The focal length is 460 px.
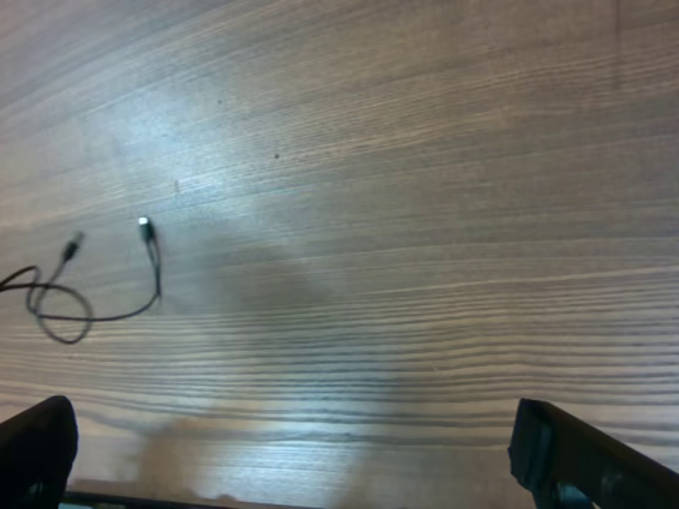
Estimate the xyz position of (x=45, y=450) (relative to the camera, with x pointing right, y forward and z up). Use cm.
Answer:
(-5.3, 7.9, -3.6)

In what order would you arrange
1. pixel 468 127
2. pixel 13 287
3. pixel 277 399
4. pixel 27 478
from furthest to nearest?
1. pixel 13 287
2. pixel 277 399
3. pixel 468 127
4. pixel 27 478

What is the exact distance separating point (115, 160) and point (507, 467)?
0.474 m

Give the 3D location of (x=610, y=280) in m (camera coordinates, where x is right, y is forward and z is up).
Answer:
(0.200, 0.355, -0.019)

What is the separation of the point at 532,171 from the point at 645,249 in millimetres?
95

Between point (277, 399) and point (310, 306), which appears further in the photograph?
point (277, 399)

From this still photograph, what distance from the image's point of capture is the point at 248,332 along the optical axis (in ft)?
1.485

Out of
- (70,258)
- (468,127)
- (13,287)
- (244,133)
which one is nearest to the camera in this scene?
(468,127)

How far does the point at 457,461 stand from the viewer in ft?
1.366

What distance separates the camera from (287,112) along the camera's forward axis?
40.0cm

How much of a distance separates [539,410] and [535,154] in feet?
0.984

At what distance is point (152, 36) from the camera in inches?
16.66

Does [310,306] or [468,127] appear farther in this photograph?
[310,306]

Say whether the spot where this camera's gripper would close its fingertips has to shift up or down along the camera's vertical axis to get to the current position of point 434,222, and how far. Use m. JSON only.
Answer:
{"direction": "up", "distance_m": 0.061}

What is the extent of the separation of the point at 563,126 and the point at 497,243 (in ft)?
0.317

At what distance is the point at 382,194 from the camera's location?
390 mm

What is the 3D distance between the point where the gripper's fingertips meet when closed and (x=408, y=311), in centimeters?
31.6

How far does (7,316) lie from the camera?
55.1 centimetres

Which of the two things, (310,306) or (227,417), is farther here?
(227,417)

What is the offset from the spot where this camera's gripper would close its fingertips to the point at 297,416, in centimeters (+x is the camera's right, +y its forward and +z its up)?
(-3.4, 36.0, -12.7)

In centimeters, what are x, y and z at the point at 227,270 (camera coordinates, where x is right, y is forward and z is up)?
(-11.1, 44.6, -1.6)

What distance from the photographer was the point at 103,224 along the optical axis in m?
0.481

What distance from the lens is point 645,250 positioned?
1.132 feet

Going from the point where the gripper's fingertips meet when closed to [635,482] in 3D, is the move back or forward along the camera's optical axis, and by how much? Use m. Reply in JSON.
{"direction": "back", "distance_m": 0.027}

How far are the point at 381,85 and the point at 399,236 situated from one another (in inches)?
4.89

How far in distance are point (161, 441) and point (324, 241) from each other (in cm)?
31.6

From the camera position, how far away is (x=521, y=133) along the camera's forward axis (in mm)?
353
